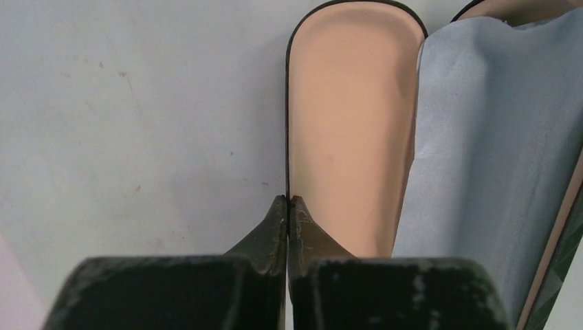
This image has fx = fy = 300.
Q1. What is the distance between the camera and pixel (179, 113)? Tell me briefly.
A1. The camera is separated from pixel (179, 113) by 19.2 centimeters.

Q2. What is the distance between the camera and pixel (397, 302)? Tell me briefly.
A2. The camera is separated from pixel (397, 302) by 3.0 centimeters.

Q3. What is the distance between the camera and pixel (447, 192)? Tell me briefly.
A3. The camera is separated from pixel (447, 192) by 13.8 centimeters.

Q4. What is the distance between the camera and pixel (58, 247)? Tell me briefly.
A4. The camera is separated from pixel (58, 247) by 31.2 centimeters.

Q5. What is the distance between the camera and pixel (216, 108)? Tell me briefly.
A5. The camera is separated from pixel (216, 108) by 18.0 centimeters.

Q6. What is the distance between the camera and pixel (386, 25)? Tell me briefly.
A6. The camera is separated from pixel (386, 25) by 13.1 centimeters.

